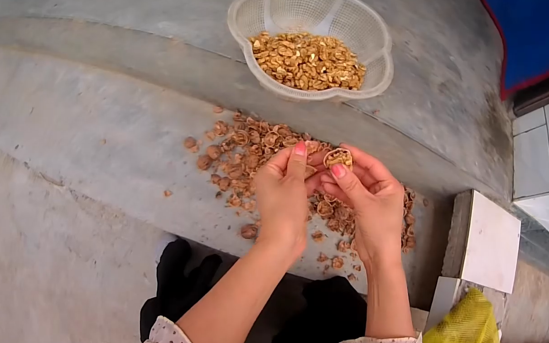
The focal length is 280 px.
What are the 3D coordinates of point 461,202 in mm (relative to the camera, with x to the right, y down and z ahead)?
(452, 63, 564)

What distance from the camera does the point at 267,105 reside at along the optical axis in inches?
22.40

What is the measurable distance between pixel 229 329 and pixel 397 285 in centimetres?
17.9

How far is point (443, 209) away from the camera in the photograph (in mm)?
677

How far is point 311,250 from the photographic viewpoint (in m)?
0.604

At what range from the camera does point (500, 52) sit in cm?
69.5

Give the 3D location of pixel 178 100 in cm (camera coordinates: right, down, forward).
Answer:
(-22.2, -16.6, 60.6)

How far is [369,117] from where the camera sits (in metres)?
0.475

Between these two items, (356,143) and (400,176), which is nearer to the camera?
(356,143)

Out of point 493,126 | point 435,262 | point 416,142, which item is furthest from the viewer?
point 435,262

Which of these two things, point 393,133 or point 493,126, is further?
point 493,126

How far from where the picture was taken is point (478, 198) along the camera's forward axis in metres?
0.522

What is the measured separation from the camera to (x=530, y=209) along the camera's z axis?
51.6 centimetres

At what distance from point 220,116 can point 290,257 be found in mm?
437

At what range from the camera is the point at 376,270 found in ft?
0.883

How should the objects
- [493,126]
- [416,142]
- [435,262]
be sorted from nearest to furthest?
[416,142]
[493,126]
[435,262]

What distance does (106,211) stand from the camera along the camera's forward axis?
0.651 m

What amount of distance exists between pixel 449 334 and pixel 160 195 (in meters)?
0.683

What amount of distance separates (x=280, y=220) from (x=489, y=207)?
1.926 ft

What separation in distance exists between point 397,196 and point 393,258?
0.067 meters

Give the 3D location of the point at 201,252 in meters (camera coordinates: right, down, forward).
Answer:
(-0.167, 0.178, 0.597)

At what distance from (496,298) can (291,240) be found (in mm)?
645
